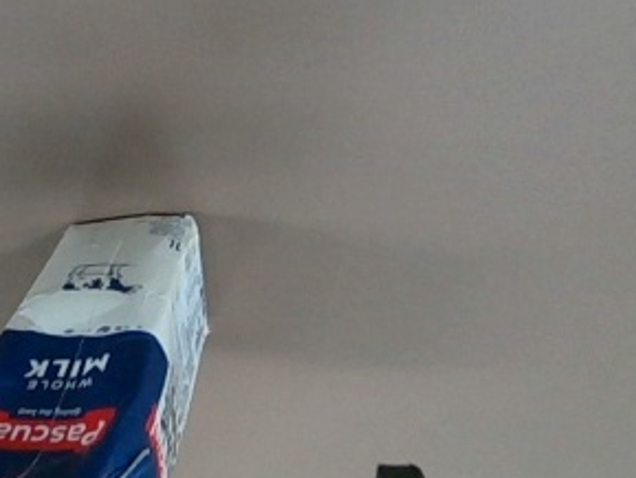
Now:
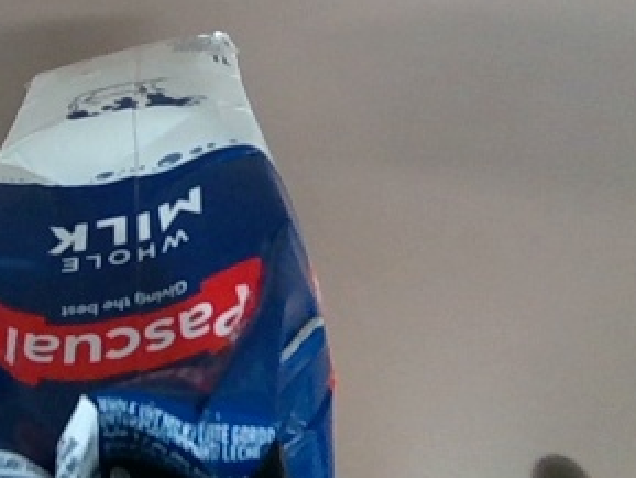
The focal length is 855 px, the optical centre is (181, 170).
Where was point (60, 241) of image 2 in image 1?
moved
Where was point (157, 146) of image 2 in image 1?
moved
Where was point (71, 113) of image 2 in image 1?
moved
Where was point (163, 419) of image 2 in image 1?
moved
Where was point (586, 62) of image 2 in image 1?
[225, 229]
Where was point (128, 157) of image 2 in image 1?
moved
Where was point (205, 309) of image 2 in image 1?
moved
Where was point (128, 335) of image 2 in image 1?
moved
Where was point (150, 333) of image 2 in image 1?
moved
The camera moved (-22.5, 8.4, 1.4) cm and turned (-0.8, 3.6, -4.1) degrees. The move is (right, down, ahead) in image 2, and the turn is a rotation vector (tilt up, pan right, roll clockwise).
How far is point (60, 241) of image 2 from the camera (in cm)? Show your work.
In image 1: it moved, so can't triangulate
Estimated depth ≈ 15.3 cm
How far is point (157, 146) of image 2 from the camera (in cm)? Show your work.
In image 1: it moved, so can't triangulate
Estimated depth ≈ 17.4 cm
